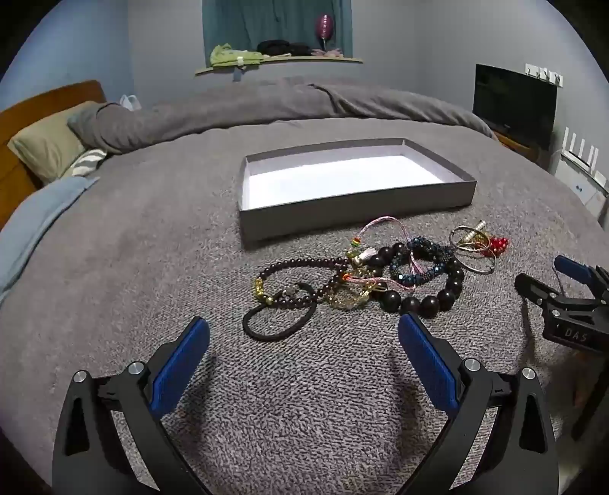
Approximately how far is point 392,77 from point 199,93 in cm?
201.2

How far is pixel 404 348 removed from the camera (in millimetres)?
102

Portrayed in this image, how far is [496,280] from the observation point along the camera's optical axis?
0.155 m

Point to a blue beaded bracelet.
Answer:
(423, 262)

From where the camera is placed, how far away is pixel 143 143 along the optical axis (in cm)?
66.5

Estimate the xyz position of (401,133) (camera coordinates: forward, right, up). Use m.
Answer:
(0.544, 0.266, 0.322)

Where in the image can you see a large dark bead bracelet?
(430, 297)

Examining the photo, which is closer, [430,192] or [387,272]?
[387,272]

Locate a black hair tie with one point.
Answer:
(280,318)

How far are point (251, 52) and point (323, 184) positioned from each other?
7.223ft

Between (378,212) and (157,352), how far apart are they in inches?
8.75

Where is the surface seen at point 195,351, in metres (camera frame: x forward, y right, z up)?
(0.092, -0.049, -0.045)

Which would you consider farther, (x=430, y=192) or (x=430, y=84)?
(x=430, y=84)

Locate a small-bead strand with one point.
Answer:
[301,266]

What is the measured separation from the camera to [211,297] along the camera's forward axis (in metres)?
0.170

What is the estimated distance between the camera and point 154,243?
9.40 inches

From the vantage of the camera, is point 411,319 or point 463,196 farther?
point 463,196

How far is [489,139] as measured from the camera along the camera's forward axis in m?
0.625

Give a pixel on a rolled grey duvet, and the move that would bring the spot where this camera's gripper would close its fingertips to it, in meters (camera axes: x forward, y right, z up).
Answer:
(267, 106), offset (0.542, -0.125, 0.523)

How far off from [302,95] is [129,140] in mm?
687

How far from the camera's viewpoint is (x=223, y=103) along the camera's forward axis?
67.5cm

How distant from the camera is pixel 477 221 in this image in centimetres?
22.6
